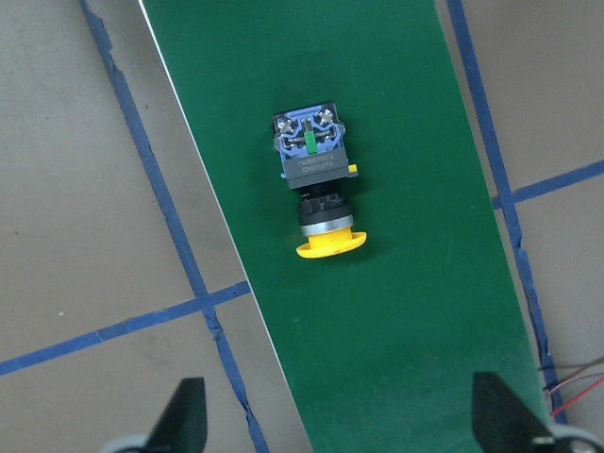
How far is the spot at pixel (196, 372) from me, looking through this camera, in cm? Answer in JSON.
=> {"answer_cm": 34.0}
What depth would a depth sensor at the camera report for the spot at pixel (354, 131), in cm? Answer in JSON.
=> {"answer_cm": 24.6}
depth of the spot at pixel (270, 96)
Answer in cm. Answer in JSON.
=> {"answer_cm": 24.1}
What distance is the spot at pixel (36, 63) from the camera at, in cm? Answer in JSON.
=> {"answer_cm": 29.9}
